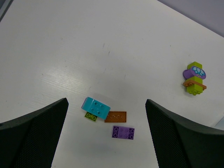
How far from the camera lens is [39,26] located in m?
0.379

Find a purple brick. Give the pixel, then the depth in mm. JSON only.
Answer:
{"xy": [123, 132], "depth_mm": 378}

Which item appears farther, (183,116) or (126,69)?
(183,116)

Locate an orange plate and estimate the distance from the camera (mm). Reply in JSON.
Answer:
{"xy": [115, 116], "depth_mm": 393}

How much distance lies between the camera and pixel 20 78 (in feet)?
1.153

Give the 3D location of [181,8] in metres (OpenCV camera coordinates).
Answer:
(0.256, -0.280, 0.494)

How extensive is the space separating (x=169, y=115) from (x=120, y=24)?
404 millimetres

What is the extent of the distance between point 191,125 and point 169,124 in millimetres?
13

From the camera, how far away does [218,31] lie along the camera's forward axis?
53.6 cm

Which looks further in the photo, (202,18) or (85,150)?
(202,18)

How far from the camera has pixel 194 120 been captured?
1.505ft

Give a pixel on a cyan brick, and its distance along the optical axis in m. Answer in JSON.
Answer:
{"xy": [96, 106], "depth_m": 0.313}

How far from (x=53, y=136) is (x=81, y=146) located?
0.913 ft

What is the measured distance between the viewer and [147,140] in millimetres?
410

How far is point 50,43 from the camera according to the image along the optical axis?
14.98 inches

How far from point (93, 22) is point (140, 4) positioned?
18.4cm

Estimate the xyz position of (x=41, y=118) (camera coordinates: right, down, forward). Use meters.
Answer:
(-0.049, 0.024, 0.095)

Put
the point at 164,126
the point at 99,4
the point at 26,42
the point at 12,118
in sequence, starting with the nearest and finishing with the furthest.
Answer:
the point at 164,126
the point at 12,118
the point at 26,42
the point at 99,4

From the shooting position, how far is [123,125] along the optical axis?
39.9 cm

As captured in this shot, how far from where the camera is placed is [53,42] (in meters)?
0.383
